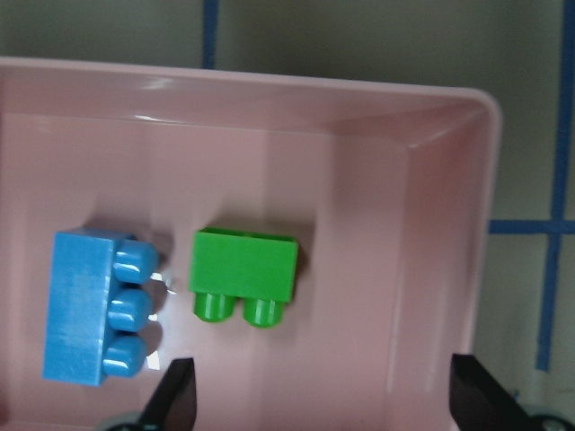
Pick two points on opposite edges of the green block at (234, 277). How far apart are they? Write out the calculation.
Actual size ≈ 6.2 cm
Opposite edges: (191, 272), (292, 284)
Apparent size = √((292 − 191)² + (284 − 272)²) = 102 px
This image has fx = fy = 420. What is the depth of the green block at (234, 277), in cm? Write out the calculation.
Distance from the camera = focal length × actual size / apparent size = 420 × 6.2 / 102 = 25.5 cm
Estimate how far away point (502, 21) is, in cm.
27.9
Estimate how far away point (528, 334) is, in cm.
29.6
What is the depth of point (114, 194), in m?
0.284
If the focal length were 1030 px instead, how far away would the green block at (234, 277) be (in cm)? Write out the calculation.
Distance from the camera = focal length × actual size / apparent size = 1030 × 6.2 / 102 = 62.6 cm
